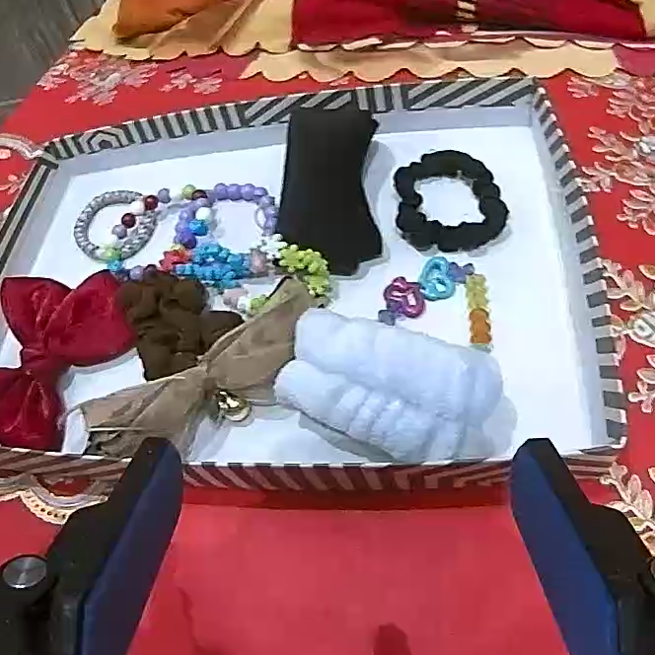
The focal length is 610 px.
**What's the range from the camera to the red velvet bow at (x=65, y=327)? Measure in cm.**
Around 29.8 centimetres.

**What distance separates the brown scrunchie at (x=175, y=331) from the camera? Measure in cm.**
Around 28.3 centimetres.

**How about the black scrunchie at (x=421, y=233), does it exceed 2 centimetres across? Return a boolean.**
True

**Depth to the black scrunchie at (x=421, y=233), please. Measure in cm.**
Around 30.5 centimetres.

